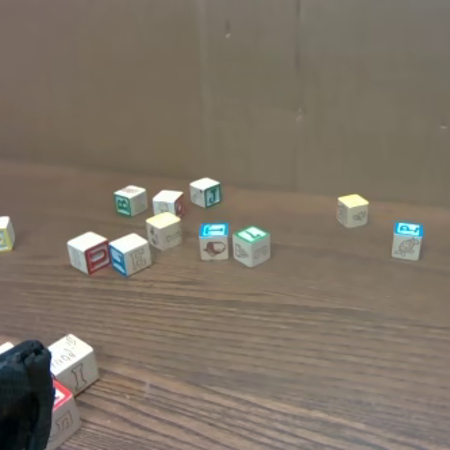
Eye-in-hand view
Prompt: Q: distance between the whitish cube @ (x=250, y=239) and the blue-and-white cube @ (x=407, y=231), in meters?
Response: I get 0.167 meters.

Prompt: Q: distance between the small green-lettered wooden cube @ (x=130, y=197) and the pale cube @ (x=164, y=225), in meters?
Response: I get 0.100 meters.

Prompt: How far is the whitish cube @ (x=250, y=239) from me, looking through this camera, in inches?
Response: The camera is 18.0 inches from the whitish cube @ (x=250, y=239).

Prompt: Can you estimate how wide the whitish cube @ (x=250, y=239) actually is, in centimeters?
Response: Probably around 3.9 centimeters.

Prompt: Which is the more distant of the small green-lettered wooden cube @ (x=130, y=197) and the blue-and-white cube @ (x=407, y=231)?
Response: That's the small green-lettered wooden cube.

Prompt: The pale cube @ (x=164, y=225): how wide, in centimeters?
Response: Approximately 3.6 centimeters.

